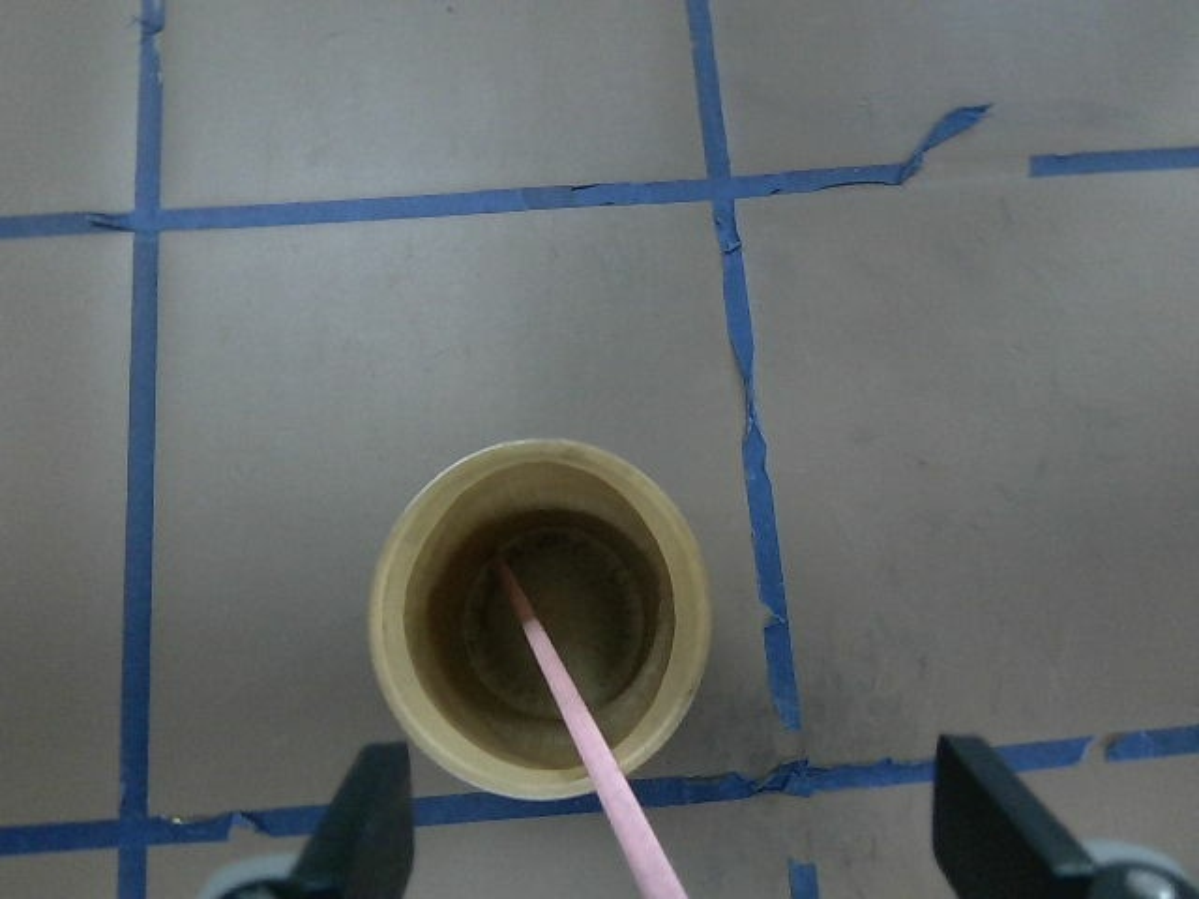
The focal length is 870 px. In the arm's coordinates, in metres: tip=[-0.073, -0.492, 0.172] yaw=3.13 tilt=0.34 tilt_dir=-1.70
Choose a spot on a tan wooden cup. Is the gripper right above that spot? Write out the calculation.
Tan wooden cup: at (405, 635)
Where the gripper would land: (649, 747)
Offset right in the picture ~ -0.058 m
Offset up in the picture ~ 0.027 m
Picture right, in the arm's axes = (cos(yaw), sin(yaw)) = (cos(3.13), sin(3.13)) = (-1.000, 0.012)
Picture up, in the arm's axes = (-sin(yaw), cos(yaw)) = (-0.012, -1.000)
Move = offset right * picture right + offset up * picture up = -0.058 * (-1.000, 0.012) + 0.027 * (-0.012, -1.000) = (0.058, -0.028) m
Goal = tip + move = (-0.073, -0.492) + (0.058, -0.028) = (-0.015, -0.520) m
Length of the move = sqrt(0.058**2 + (-0.028)**2) = 0.064 m
Lined up (within 0.02 m)? 0.064 >= 0.02, so no
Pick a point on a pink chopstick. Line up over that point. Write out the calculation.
Pink chopstick: at (562, 693)
Where the gripper would land: (649, 747)
Offset right in the picture ~ -0.020 m
Offset up in the picture ~ 0.012 m
Picture right, in the arm's axes = (cos(yaw), sin(yaw)) = (cos(3.13), sin(3.13)) = (-1.000, 0.012)
Picture up, in the arm's axes = (-sin(yaw), cos(yaw)) = (-0.012, -1.000)
Move = offset right * picture right + offset up * picture up = -0.020 * (-1.000, 0.012) + 0.012 * (-0.012, -1.000) = (0.020, -0.012) m
Goal = tip + move = (-0.073, -0.492) + (0.020, -0.012) = (-0.053, -0.504) m
Length of the move = sqrt(0.020**2 + (-0.012)**2) = 0.023 m
Lined up before moving (within 0.02 m)? 0.023 >= 0.02, so no
